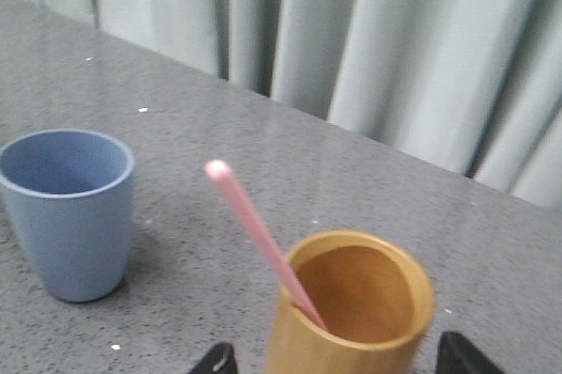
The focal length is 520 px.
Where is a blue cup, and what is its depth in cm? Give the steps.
Location: (64, 178)
Endpoints: (64, 129), (64, 299)
Span in pixels = 299 − 129 = 170 px
Physical span ≈ 11.6 cm
Depth = focal length × physical span ÷ span in pixels = 520 × 11.6 ÷ 170 = 35.5 cm
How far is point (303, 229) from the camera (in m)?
0.493
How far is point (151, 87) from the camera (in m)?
0.642
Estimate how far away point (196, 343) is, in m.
0.370
